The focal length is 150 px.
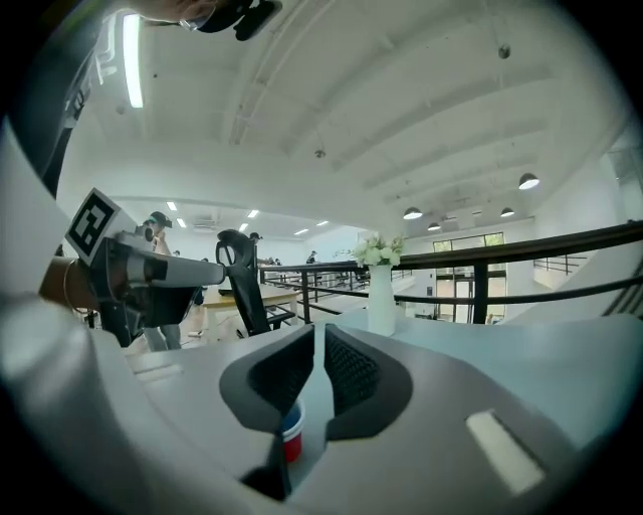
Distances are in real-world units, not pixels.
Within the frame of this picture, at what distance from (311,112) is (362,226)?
3359 millimetres

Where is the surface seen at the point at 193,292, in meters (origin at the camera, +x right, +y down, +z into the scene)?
(-0.143, 0.043, 0.138)

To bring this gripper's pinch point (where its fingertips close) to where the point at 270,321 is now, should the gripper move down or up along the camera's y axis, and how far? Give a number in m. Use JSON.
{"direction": "down", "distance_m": 0.425}

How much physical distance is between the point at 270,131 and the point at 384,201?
4.32 m

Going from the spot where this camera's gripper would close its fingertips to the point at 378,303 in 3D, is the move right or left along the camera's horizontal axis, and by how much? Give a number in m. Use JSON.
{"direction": "right", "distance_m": 0.191}

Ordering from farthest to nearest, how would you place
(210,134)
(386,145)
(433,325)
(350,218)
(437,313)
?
1. (437,313)
2. (350,218)
3. (386,145)
4. (210,134)
5. (433,325)

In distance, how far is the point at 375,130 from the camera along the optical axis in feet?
8.59

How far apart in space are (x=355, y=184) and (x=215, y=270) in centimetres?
483.7

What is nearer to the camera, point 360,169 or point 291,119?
point 291,119

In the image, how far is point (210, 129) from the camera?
198.5cm

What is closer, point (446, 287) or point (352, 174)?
point (352, 174)

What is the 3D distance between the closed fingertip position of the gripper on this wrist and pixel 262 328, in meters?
0.50

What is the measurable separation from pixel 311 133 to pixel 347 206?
7.159 ft

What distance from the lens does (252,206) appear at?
279.8 cm

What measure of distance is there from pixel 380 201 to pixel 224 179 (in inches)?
187.20

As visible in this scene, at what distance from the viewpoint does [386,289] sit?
1.536 ft

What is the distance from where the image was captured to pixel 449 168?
3.16 m

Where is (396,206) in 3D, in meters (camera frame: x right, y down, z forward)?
(2.836, -1.781, 5.343)

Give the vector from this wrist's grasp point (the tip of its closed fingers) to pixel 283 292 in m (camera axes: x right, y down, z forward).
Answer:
(-0.362, 0.323, 1.328)

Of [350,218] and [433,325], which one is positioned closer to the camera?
[433,325]

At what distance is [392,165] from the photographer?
3663 mm

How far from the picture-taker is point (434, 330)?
1.365ft

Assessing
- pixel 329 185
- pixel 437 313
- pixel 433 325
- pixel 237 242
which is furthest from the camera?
pixel 437 313

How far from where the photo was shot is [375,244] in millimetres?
462

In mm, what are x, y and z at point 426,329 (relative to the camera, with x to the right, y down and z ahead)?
(364, 264, 437)

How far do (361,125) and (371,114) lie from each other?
0.32m

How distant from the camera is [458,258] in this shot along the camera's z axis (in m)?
0.55
